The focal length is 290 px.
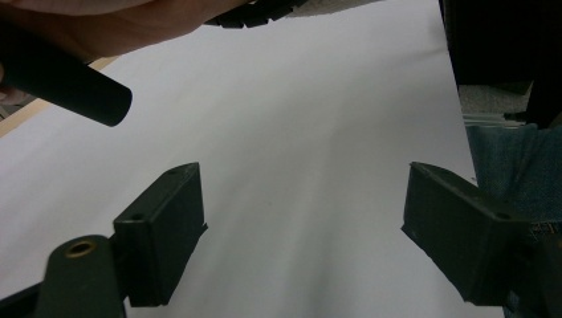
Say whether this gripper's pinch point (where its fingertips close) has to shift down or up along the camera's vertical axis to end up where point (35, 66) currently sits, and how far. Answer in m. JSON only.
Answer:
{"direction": "up", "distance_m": 0.046}

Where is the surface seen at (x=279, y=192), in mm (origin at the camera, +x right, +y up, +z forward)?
(-1, -27, 229)

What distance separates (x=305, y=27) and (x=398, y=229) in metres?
0.41

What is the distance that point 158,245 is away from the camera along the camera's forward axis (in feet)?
0.22

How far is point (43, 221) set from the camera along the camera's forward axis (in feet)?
0.78

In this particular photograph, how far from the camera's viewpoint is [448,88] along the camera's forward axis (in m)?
0.30

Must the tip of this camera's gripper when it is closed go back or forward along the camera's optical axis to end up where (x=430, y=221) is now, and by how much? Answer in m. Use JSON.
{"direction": "back", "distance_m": 0.025}

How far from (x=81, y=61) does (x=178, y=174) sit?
95 mm

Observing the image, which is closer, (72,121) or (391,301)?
(391,301)

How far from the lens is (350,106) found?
301mm

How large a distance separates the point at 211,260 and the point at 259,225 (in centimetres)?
4.0

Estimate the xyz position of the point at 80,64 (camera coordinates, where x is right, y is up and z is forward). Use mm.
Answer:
(-95, 45, 136)

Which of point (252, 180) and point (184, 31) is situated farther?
point (252, 180)

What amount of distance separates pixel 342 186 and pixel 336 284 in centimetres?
7.7

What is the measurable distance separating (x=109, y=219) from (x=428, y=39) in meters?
0.43

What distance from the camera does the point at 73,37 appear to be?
126 mm

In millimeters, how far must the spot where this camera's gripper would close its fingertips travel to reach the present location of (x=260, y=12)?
101

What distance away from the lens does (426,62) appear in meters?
0.35

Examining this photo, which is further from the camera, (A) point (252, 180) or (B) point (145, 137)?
(B) point (145, 137)

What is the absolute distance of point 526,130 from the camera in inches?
12.87

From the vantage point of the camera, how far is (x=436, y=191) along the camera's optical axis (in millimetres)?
85

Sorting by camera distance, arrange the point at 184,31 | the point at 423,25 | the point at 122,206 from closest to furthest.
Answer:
the point at 184,31 → the point at 122,206 → the point at 423,25

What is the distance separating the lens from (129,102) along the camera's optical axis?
155 millimetres

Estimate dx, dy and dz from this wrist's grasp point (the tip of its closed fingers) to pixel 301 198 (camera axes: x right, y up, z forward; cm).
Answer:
(0.6, -2.4, 10.9)

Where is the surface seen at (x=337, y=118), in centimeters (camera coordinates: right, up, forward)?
(5.8, 4.0, 28.9)

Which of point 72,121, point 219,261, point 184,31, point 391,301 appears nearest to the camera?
point 184,31
